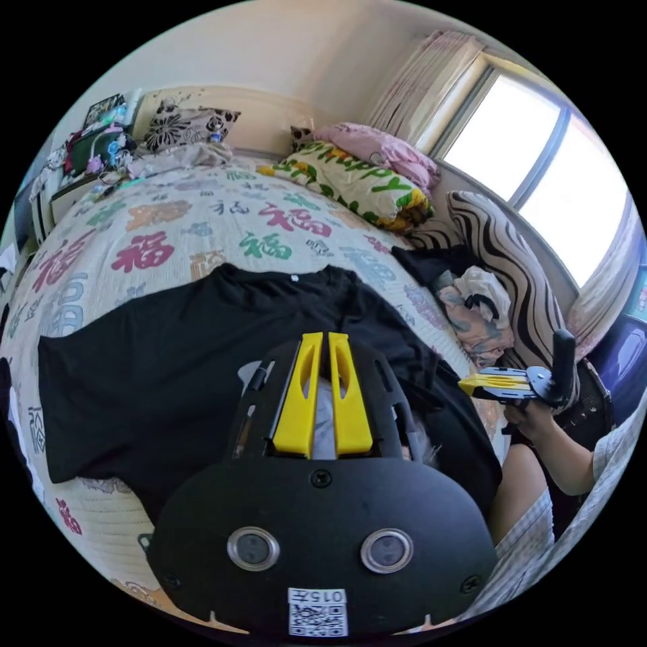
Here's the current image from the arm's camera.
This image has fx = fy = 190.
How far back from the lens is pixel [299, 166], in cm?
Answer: Maybe 86.5 centimeters.
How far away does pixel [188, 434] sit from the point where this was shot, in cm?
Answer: I'd say 14.7 centimeters.
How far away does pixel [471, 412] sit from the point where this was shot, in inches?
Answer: The depth is 12.5 inches.
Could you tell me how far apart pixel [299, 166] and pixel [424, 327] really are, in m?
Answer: Approximately 1.127 meters.
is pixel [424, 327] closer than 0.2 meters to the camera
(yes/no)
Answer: no
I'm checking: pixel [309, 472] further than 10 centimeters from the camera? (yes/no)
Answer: no
